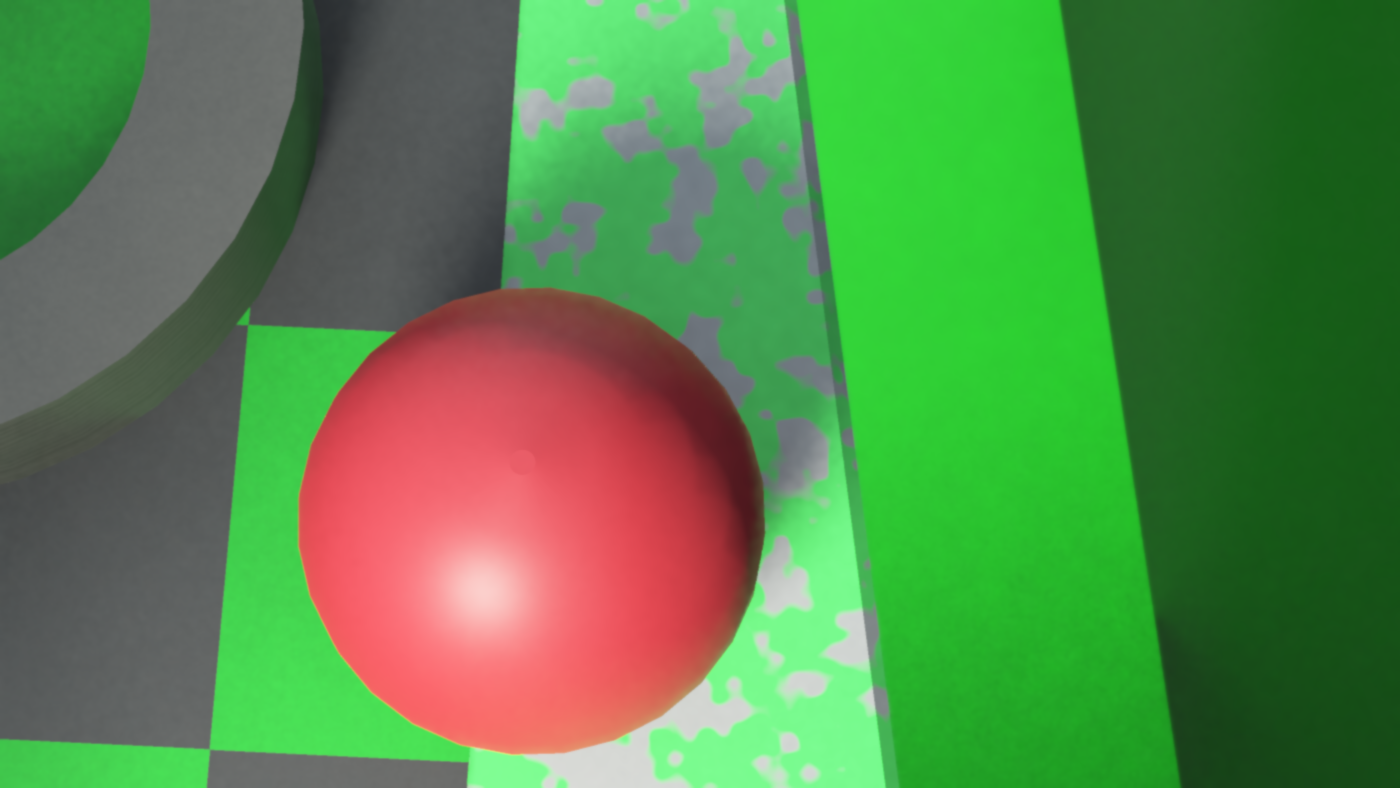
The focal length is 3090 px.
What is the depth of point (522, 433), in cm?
35.0
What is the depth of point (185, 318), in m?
0.393
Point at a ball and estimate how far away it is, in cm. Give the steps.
Position in the image: (532, 521)
Opposite edges: (299, 521), (764, 521)
Span in pixels = 764 − 299 = 465 px
Actual span ≈ 5.5 cm
Distance = focal length × actual span / span in pixels = 3090 × 5.5 / 465 = 36.5 cm
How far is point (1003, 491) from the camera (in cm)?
116.9
